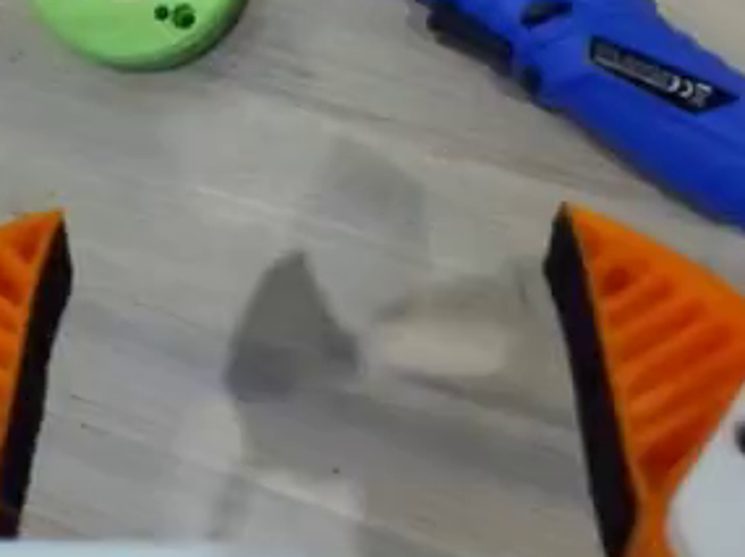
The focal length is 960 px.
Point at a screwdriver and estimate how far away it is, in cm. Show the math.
Position in the image: (560, 22)
Edges: (575, 122), (655, 2)
Span in pixels = sqrt((655 - 575)**2 + (122 - 2)**2) = 144 px
Physical span ~ 4.9 cm
Distance = focal length * physical span / span in pixels = 960 * 4.9 / 144 = 32.7 cm
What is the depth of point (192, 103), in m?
0.390
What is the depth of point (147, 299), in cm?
38.5
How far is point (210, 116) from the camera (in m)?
0.388
